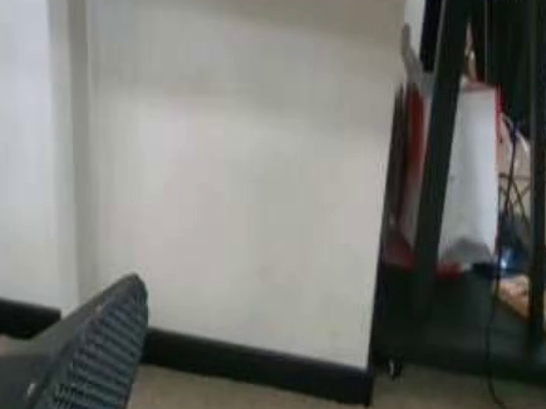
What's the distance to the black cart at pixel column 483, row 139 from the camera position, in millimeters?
1069mm
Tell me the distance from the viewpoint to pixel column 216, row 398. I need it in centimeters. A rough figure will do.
94cm
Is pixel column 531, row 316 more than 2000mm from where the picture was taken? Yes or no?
no
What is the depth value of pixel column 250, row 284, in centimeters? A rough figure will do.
94cm
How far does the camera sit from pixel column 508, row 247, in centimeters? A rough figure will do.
129cm
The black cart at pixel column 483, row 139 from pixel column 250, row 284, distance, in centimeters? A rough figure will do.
47cm
